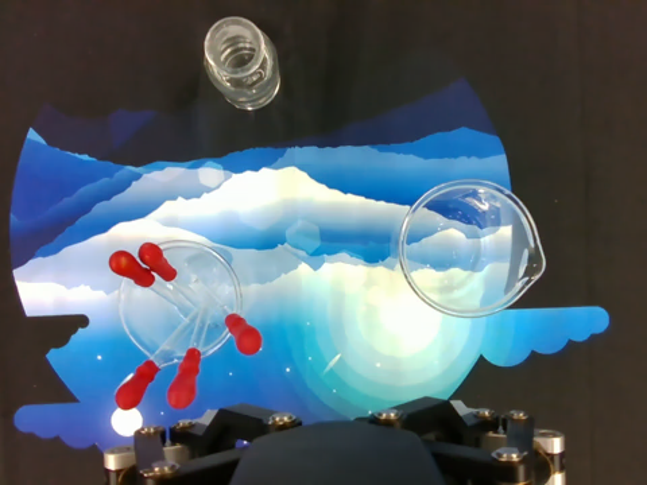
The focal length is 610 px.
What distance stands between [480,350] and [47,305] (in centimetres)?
31.7

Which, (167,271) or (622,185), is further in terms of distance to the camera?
(622,185)

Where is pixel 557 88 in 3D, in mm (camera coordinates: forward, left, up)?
(442, -170, 112)

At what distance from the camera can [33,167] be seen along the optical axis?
446mm

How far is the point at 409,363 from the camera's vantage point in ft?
1.46

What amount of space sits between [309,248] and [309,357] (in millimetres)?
80

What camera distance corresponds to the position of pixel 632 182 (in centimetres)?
44.2

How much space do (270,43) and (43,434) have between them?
0.32 meters

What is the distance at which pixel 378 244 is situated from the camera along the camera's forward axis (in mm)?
444

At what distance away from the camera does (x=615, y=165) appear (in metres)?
0.44

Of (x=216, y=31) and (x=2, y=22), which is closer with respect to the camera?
(x=216, y=31)

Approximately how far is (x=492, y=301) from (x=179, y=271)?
0.754ft

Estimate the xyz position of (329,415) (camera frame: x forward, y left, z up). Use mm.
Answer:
(447, -4, -128)

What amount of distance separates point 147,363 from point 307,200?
0.17 m

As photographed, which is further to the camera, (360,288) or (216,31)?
(360,288)

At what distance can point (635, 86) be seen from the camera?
44.1cm

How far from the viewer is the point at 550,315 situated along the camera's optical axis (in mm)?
444

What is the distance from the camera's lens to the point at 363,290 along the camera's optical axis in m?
0.45

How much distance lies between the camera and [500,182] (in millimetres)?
443

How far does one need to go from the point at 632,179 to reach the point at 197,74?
326mm

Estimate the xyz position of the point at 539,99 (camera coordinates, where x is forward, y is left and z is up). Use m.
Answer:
(0.442, -0.158, 0.105)
